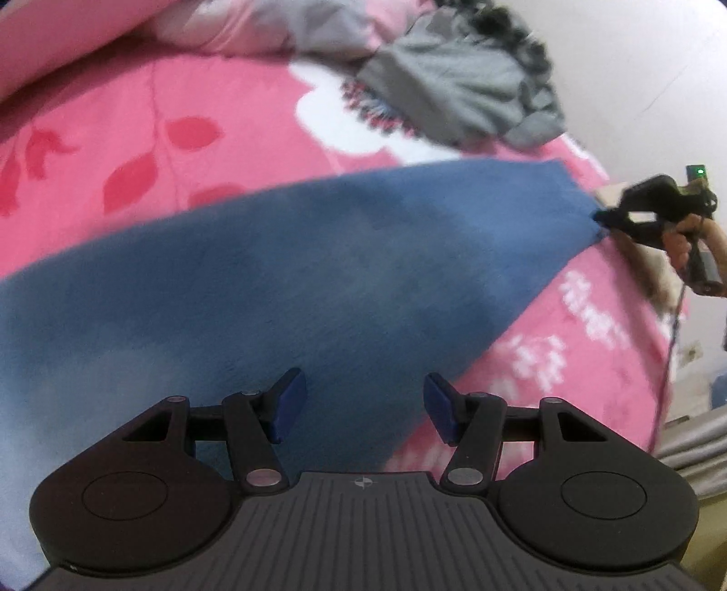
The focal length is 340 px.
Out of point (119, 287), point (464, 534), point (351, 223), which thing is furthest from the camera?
point (351, 223)

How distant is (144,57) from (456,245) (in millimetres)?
364

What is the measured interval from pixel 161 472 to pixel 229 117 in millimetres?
267

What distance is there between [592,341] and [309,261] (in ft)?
0.886

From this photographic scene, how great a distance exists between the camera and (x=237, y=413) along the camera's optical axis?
8.5 centimetres

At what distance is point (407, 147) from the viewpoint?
0.300 meters

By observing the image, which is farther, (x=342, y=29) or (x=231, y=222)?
(x=342, y=29)

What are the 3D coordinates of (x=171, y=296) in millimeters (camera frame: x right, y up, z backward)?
(-96, 3, -152)

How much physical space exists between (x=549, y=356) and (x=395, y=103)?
0.950ft

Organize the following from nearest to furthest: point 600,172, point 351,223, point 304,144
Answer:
point 351,223, point 304,144, point 600,172

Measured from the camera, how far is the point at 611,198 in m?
0.426

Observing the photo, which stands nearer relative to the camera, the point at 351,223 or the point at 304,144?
the point at 351,223

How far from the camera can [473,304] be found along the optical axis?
22.0 centimetres

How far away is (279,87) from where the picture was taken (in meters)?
0.272

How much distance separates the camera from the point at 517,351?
0.226m

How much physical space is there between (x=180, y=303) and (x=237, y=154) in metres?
0.128

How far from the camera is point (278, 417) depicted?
0.312 ft

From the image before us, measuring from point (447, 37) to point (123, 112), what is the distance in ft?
1.279

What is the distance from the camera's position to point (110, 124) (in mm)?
187

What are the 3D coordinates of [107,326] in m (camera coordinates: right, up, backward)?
(-0.124, -0.012, -0.131)

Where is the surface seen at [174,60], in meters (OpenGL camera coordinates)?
(-0.191, 0.247, -0.240)

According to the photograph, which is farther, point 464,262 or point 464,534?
point 464,262

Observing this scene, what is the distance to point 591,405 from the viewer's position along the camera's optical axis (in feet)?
0.760
